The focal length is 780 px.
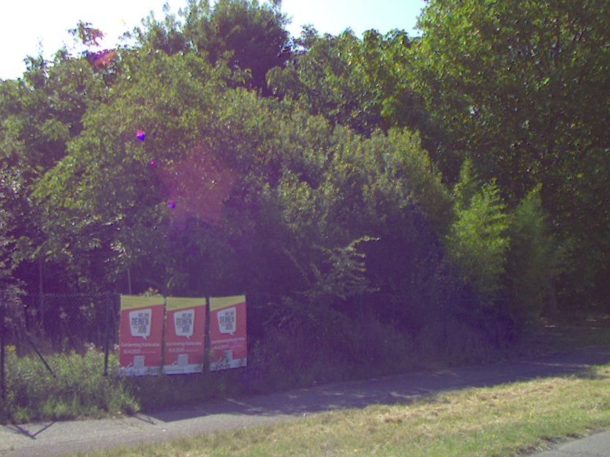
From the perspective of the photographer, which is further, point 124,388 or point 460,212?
point 460,212

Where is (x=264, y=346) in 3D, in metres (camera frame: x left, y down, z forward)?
(0.75, 2.06, 14.09)

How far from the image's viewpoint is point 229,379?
501 inches

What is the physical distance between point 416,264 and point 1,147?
1182 centimetres

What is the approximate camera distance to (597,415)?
866 cm

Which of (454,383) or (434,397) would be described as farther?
(454,383)

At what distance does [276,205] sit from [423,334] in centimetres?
479

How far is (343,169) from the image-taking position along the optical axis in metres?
18.1

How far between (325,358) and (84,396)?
5.53 meters

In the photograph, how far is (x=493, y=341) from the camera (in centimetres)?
1988

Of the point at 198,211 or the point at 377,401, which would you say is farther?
the point at 198,211

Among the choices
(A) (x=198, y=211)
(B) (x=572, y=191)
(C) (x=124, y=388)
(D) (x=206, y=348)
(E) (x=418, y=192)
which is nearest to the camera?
(C) (x=124, y=388)

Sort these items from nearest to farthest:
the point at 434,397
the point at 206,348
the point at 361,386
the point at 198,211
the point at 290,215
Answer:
the point at 434,397, the point at 206,348, the point at 361,386, the point at 198,211, the point at 290,215

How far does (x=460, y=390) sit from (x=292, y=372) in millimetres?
2989

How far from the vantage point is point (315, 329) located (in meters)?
15.1

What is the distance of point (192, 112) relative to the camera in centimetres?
1608

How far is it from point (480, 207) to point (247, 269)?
607cm

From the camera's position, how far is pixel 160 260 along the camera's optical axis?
1520cm

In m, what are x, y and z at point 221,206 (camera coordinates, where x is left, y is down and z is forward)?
(1.67, -0.41, 15.26)

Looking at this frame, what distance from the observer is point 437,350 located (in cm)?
1775

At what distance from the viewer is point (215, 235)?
1536cm

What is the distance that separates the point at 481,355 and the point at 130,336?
32.0 ft

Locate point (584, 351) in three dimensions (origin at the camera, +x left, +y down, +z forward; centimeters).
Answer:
(-709, 308, 2095)
